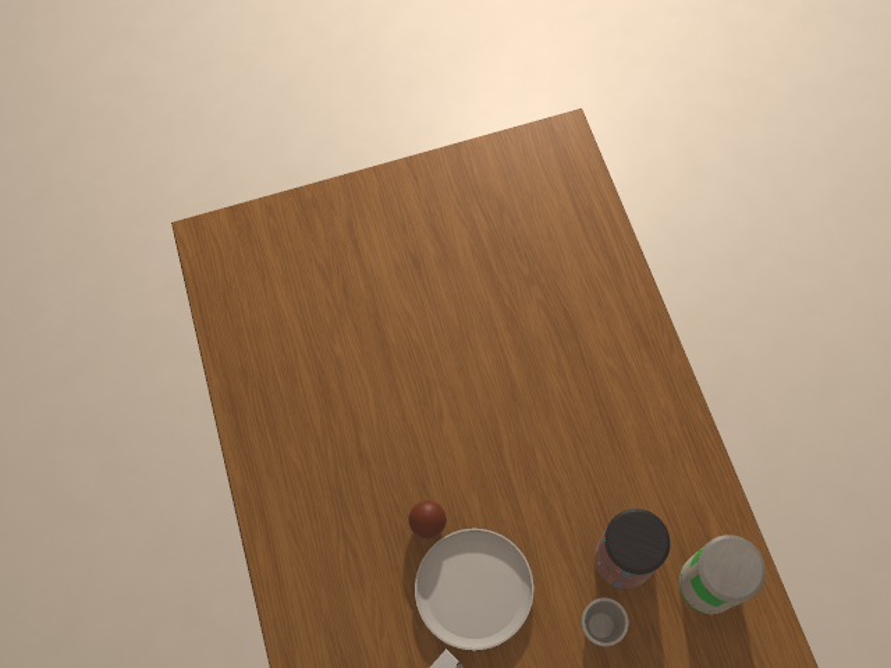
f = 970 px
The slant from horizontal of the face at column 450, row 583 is 0°.
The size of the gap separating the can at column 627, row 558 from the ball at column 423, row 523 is 16.9 cm.
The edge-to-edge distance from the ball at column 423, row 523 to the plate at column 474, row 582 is 0.5 cm.
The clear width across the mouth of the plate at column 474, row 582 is 12.6 cm.
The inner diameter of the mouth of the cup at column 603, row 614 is 4.2 cm.
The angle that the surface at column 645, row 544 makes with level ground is 0°.
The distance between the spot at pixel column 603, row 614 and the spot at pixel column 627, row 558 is 12.7 cm.
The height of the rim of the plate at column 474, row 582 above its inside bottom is 1.1 cm.
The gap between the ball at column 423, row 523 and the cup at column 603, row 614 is 17.7 cm.
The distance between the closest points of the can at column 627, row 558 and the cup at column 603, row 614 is 2.0 cm.
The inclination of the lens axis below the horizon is 68°.
